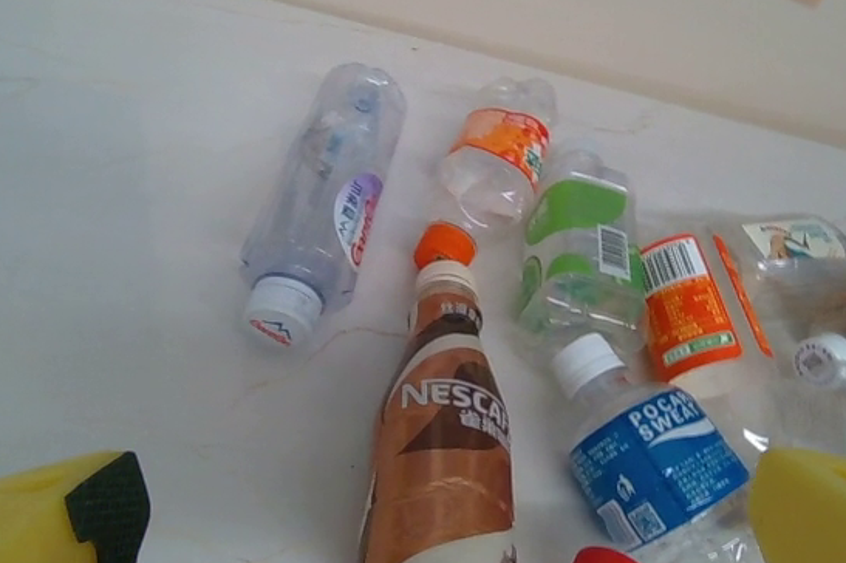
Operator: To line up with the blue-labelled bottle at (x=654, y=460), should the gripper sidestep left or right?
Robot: right
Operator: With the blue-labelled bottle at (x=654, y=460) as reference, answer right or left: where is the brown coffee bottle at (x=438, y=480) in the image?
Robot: left
